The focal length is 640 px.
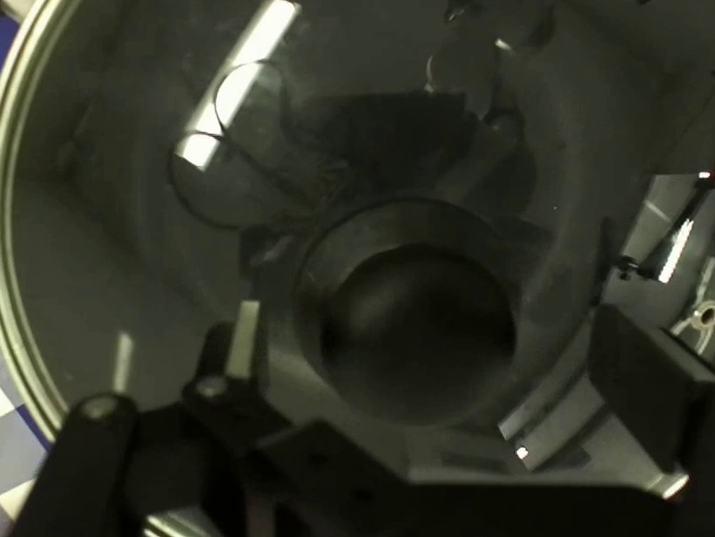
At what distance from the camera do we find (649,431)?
0.14 meters

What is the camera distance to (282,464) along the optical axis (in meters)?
0.09

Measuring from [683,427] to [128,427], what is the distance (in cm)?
10.7

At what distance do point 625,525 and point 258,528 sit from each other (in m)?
0.05

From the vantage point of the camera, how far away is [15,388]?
322 millimetres

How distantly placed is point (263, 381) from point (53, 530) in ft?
0.18

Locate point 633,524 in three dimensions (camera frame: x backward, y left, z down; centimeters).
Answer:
(-9.2, -3.8, 3.5)

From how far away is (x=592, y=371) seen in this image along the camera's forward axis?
0.17 meters

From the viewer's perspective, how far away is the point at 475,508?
9.2cm

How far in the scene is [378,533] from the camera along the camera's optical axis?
0.08m

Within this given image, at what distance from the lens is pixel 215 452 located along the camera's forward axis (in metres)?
0.11

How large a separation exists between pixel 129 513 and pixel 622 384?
0.11 metres

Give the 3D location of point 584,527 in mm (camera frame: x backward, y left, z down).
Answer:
(-91, -31, 36)

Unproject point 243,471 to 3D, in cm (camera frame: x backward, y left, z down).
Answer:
(-9.6, 1.7, 3.1)

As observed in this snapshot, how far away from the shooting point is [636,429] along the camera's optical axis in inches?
5.84

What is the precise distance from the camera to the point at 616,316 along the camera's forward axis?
0.16 metres
